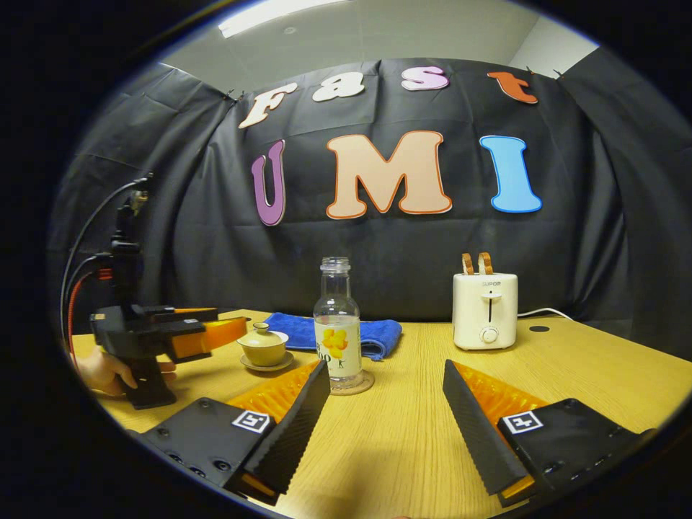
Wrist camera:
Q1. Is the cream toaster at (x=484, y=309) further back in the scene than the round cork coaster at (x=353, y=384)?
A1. yes

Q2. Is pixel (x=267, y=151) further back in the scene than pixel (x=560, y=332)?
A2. yes

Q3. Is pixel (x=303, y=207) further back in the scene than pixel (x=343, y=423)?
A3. yes

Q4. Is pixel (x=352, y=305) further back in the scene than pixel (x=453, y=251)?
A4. no

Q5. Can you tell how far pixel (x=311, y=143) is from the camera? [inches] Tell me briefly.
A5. Roughly 28.8 inches.

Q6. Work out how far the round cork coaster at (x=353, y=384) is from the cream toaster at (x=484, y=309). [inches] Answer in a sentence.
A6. I'd say 10.5 inches.

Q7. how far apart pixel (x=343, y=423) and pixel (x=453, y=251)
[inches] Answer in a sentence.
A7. That's roughly 21.2 inches.

